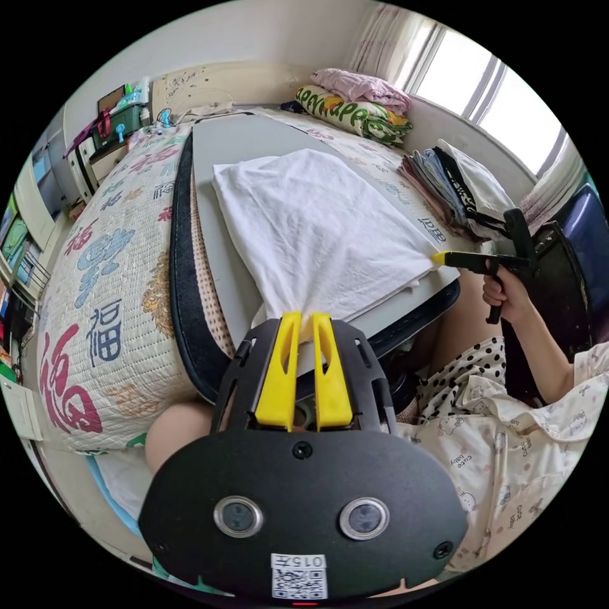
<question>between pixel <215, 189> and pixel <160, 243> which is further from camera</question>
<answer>pixel <215, 189></answer>
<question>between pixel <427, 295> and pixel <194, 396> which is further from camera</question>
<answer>pixel <427, 295></answer>
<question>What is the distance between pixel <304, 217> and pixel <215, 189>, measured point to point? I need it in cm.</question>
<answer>38</answer>
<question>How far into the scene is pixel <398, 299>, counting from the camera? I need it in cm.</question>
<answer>43</answer>
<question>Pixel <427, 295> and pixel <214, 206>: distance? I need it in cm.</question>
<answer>71</answer>
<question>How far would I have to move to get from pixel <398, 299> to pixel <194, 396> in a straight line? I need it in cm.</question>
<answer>58</answer>
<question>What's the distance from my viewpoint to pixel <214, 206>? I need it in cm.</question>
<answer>46</answer>
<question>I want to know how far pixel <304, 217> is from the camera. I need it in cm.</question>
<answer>41</answer>
